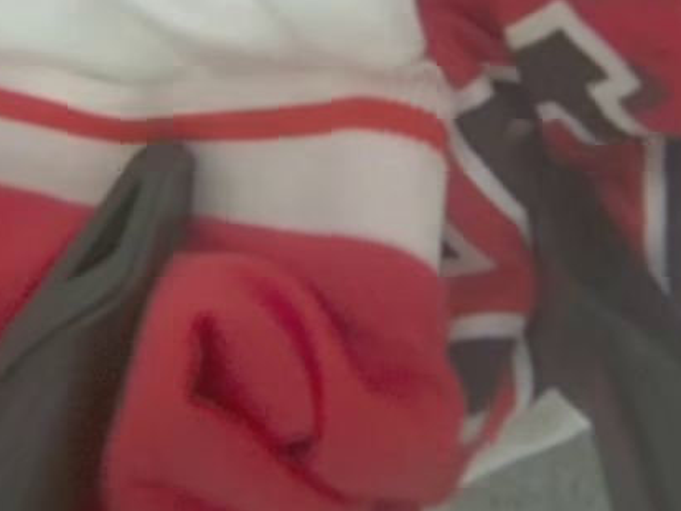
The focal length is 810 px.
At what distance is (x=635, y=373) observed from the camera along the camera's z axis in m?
0.07

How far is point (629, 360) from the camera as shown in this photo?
0.07m

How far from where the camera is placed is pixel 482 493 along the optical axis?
112 millimetres

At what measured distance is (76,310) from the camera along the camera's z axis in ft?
0.26

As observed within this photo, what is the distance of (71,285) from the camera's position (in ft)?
0.27
